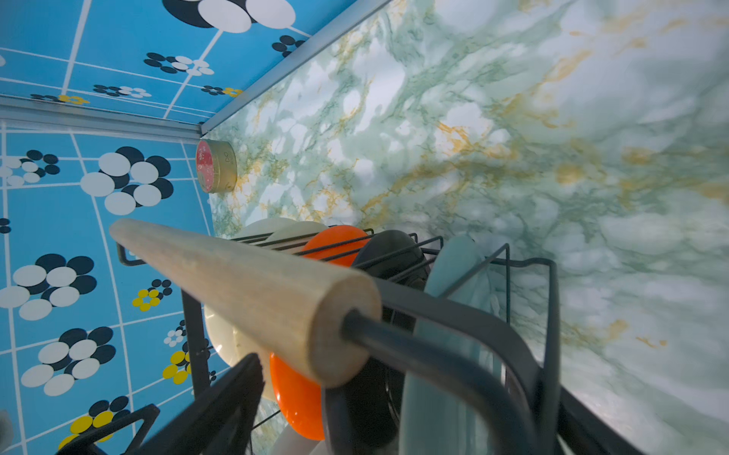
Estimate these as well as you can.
What distance is the point at (433, 221) from the camera at, in centimeters? I'd say 24.5 centimeters.
How far is the point at (194, 152) from where the picture was taken, in centimeters? That's 65.8 centimeters.
What's the distance from my viewpoint to the point at (262, 21), in centimeters? That's 32.1 centimeters.
Tell me how far into the scene the point at (160, 428) sits, measured from the camera. I need it in centimeters. It's about 59.9 centimeters away.
Depth-wise, the point at (543, 334) or the point at (229, 142): which comes first? the point at (543, 334)
How far does the camera sit from the point at (97, 83), in centimeters? Roughly 42.6 centimeters from the viewpoint.
